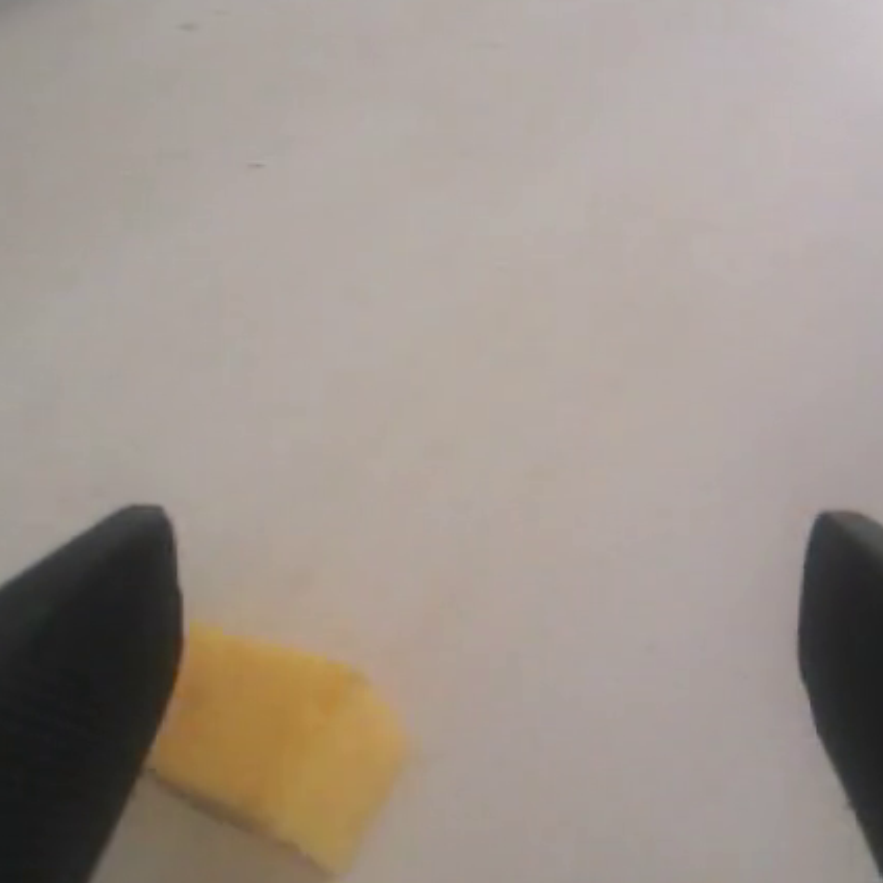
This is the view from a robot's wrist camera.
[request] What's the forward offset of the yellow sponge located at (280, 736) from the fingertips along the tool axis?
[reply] 0.081 metres
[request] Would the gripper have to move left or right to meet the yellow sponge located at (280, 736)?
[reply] left
